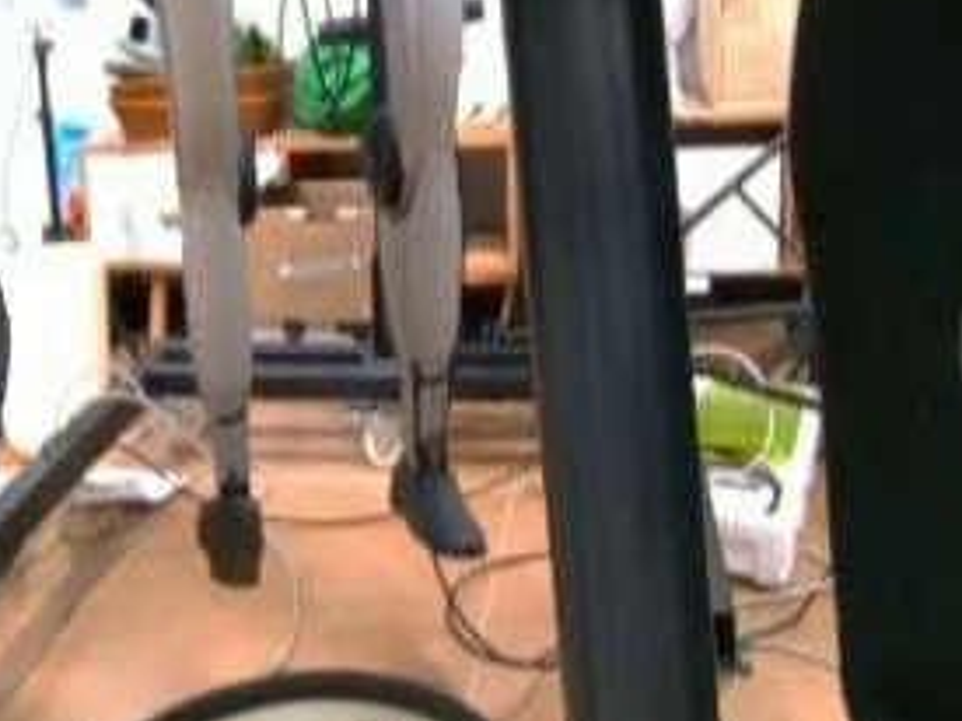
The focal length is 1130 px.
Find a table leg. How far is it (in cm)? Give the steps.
Pixel: (582, 26)
Endpoints: (544, 455), (694, 442)
Span in pixels = sqrt((694 - 544)^2 + (455 - 442)^2) = 151 px
True span ≈ 4.4 cm
Depth = focal length * true span / span in pixels = 1130 * 4.4 / 151 = 32.9 cm
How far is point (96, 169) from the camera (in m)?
2.515
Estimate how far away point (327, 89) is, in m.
2.382
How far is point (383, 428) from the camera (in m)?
2.088
